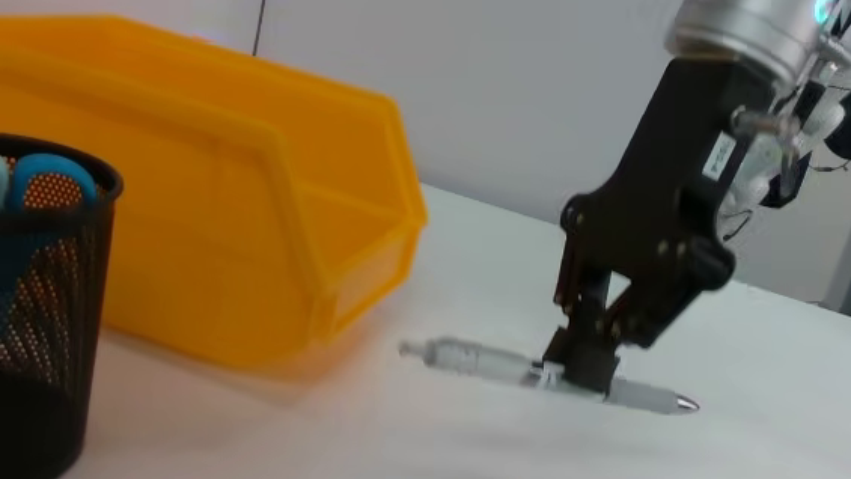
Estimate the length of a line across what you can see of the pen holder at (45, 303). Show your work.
Real size ≈ 11.7 cm
Opposite edges: (61, 146), (61, 475)
Size in the image = 475 − 146 = 329 px
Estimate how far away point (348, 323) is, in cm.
43.4
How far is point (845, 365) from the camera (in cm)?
63.8
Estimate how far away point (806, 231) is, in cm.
224.1
